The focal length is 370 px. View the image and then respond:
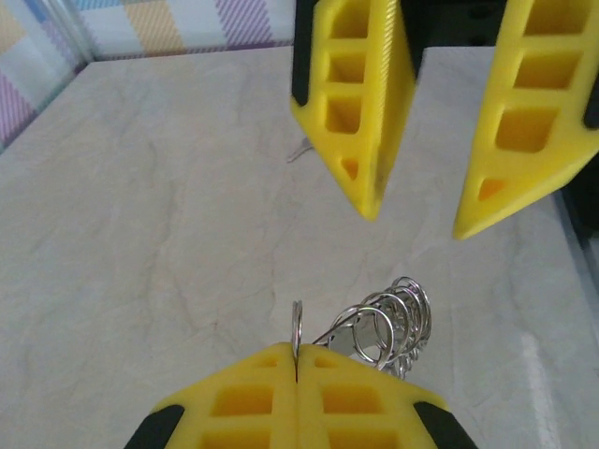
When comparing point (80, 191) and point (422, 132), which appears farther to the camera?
point (80, 191)

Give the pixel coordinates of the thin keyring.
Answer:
(297, 325)

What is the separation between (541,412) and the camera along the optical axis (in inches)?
9.11

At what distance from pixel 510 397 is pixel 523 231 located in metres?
0.142

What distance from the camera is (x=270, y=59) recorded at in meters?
0.583

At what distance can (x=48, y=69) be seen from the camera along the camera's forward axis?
658 mm

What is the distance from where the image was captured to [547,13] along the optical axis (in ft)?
0.254

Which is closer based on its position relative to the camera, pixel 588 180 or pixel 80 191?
pixel 588 180

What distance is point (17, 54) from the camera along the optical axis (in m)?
0.604

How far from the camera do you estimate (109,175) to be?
0.463 m

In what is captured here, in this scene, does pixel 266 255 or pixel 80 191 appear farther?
pixel 80 191

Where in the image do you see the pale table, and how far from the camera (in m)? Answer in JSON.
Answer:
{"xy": [140, 234], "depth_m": 0.389}

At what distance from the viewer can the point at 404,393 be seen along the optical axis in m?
0.066

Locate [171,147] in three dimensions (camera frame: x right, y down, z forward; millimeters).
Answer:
(-159, -102, 477)

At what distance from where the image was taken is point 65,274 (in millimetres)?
372

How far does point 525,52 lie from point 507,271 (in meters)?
0.260

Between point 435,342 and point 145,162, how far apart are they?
391mm

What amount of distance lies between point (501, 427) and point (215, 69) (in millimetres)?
583

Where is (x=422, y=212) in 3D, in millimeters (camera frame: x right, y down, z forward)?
(120, -12, 344)
